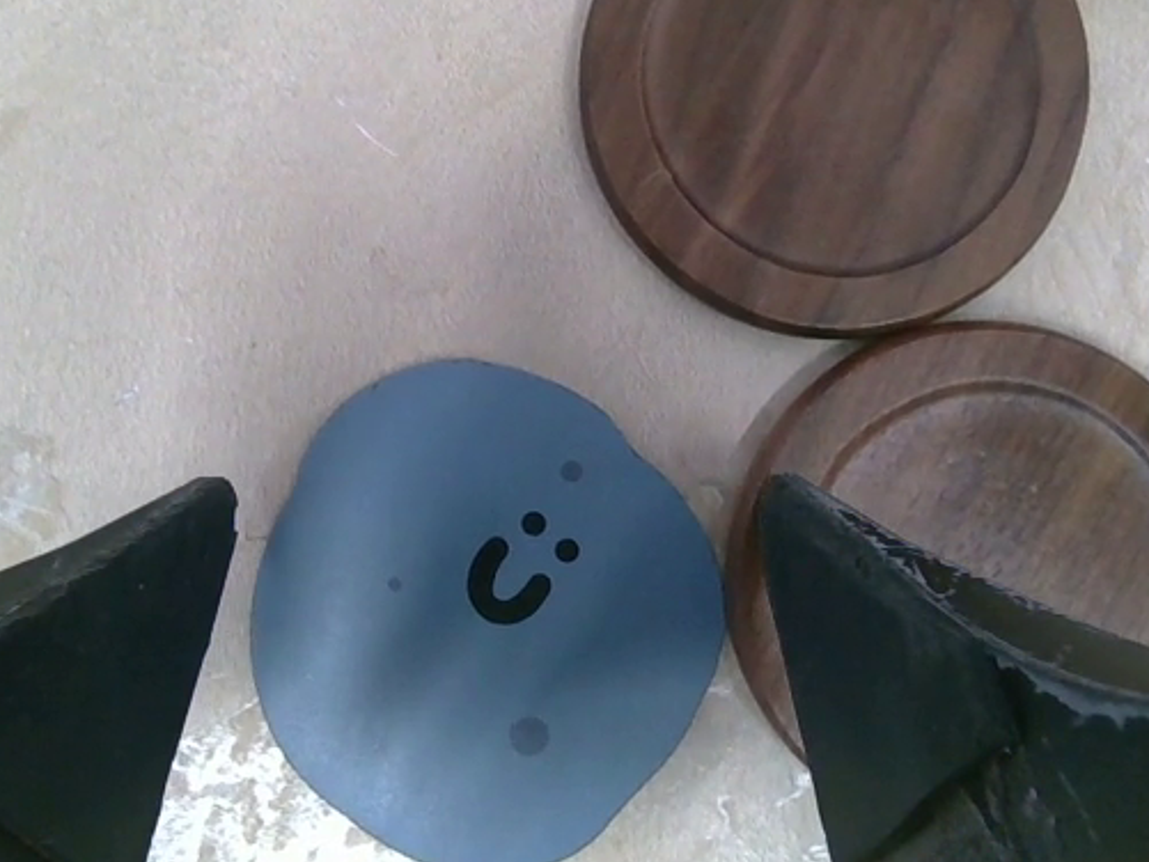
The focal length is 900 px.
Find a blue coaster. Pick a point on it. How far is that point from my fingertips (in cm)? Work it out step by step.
Where the fingertips would meet: pixel (494, 497), depth ~ 14.8 cm
Blue coaster: pixel (489, 624), depth ~ 15.8 cm
Ahead = object depth - fingertip depth = 15.8 - 14.8 = 1.0 cm
Right of the fingertips ~ -0.1 cm
Down from the fingertips ~ 2.5 cm
Straight-line distance = sqrt(ahead**2 + right**2 + down**2) = sqrt(1.0**2 + (-0.1)**2 + 2.5**2) = 2.7 cm
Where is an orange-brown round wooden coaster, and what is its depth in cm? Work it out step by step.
Pixel: (835, 76)
Opposite edges: (581, 82), (1085, 82)
Size in the image = 1085 - 581 = 504 px
Real size ~ 9.0 cm
Depth = focal length * real size / size in the image = 900 * 9.0 / 504 = 16.1 cm
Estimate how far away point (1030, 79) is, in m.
0.16
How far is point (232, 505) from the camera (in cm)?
14.8
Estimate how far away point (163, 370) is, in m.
0.16
